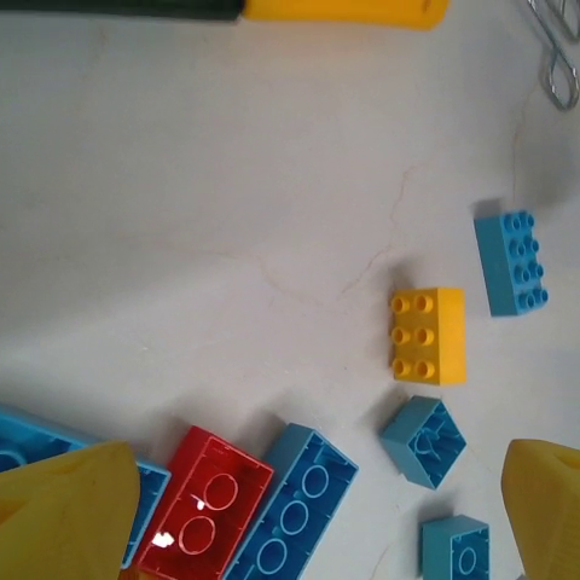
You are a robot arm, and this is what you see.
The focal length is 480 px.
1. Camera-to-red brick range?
17.1 cm
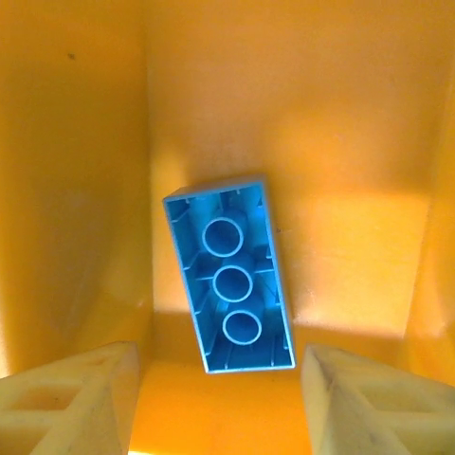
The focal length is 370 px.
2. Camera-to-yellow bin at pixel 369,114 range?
11.5 cm
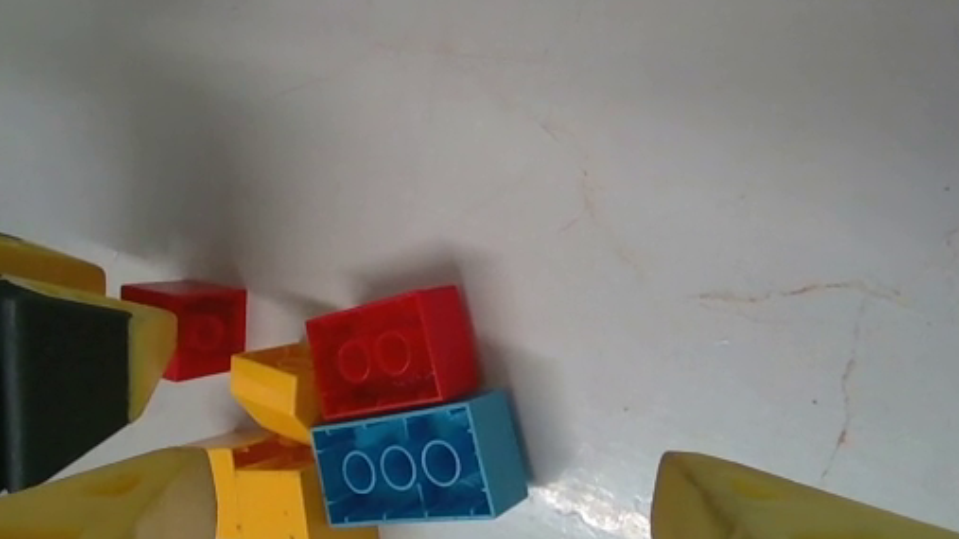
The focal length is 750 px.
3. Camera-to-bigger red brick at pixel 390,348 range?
22.2 cm
